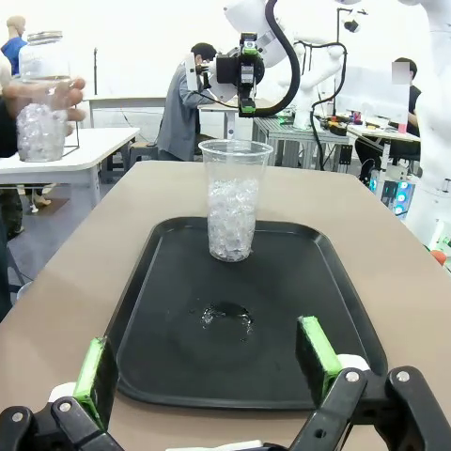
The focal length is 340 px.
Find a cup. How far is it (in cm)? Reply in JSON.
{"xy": [236, 163], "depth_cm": 37.6}
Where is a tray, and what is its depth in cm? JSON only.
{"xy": [202, 326], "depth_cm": 33.7}
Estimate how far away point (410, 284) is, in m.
0.404
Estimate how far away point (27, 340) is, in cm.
30.5
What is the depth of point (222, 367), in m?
0.288
